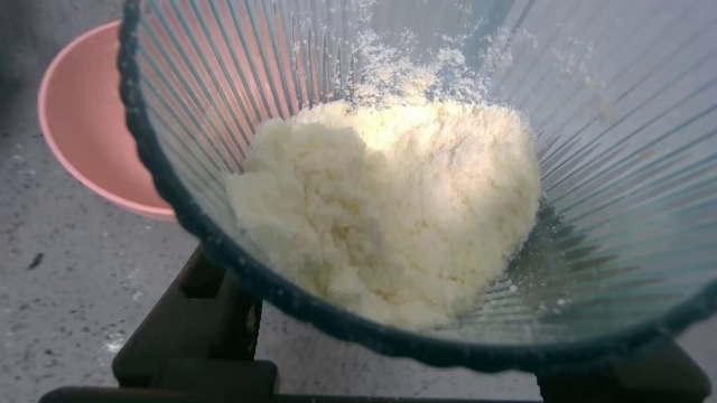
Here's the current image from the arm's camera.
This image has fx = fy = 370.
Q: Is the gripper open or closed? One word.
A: Open
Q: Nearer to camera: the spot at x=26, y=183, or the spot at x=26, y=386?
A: the spot at x=26, y=386
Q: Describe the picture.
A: A ribbed, translucent bluish bowl holding a pale, crumbly, powdery mixture is seen above a speckled grey surface, with a pink bowl behind it and black gripper parts at the bottom edge.
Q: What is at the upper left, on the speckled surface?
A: A pink bowl
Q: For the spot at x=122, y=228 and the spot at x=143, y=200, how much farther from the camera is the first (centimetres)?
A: approx. 4.0 centimeters
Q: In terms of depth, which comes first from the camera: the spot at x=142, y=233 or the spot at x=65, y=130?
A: the spot at x=65, y=130
